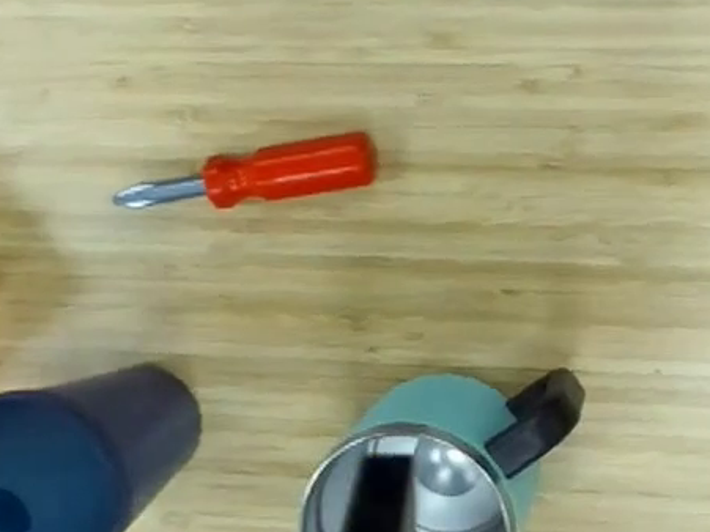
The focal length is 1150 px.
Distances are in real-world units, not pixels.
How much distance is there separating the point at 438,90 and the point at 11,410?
0.782 feet

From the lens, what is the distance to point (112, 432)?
1.725ft

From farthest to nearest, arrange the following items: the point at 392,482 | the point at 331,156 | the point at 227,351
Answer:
the point at 227,351
the point at 331,156
the point at 392,482

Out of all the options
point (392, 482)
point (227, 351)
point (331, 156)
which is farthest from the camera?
point (227, 351)

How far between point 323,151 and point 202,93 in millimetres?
76

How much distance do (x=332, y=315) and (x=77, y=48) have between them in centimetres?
18.1

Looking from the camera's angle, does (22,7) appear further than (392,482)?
Yes

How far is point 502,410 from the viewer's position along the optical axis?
534mm

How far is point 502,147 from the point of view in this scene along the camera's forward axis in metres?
0.549

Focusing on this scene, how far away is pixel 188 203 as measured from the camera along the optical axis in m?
0.597

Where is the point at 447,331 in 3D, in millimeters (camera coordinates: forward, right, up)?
(567, 46, -32)

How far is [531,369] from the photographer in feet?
1.828

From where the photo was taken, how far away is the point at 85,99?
1.991 feet

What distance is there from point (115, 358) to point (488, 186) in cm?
21.6

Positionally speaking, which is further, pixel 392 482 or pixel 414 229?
pixel 414 229

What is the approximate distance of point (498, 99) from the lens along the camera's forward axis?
0.548 m

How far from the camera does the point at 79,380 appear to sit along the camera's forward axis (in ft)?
1.861

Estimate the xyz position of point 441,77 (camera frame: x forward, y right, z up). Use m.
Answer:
(0.555, 0.042, 0.088)

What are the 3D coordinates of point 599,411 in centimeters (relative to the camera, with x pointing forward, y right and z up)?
(55.1, 11.9, -7.1)

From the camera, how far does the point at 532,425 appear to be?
1.523ft

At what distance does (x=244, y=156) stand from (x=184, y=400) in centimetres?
12.7

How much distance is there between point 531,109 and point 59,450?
0.260 m
